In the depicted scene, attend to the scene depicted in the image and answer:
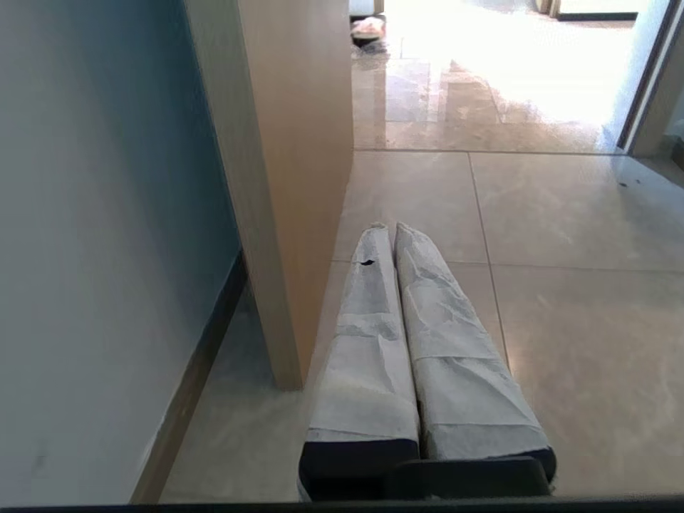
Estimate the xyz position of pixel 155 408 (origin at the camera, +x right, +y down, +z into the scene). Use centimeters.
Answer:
(-30.2, 24.7, 75.4)

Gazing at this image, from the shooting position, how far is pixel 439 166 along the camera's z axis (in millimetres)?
1543

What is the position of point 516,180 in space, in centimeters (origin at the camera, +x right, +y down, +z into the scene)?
(55.3, -23.9, 145.8)

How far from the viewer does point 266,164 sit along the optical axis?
58.4 centimetres

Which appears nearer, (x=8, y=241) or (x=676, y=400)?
(x=8, y=241)

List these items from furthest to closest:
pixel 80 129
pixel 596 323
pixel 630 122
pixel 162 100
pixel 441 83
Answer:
pixel 441 83, pixel 630 122, pixel 596 323, pixel 162 100, pixel 80 129

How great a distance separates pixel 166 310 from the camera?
2.547ft

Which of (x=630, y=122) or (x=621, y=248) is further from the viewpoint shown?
(x=630, y=122)

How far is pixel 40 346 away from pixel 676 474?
0.931m

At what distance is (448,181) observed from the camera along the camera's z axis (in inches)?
57.75

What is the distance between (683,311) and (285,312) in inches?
34.72

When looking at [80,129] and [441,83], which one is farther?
[441,83]

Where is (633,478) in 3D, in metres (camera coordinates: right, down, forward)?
(0.472, 0.359, 0.731)

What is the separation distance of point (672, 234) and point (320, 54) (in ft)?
3.369

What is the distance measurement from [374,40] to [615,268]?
1.918 metres

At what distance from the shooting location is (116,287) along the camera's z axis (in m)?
0.636

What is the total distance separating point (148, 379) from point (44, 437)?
0.215 m

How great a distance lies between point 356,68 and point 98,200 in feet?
6.620

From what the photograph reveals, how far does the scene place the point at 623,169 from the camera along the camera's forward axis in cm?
148.8

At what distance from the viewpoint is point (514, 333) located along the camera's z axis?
97.6 centimetres

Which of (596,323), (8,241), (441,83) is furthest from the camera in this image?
(441,83)

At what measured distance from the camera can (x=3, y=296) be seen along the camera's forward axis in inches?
17.78

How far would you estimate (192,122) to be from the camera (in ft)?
2.782
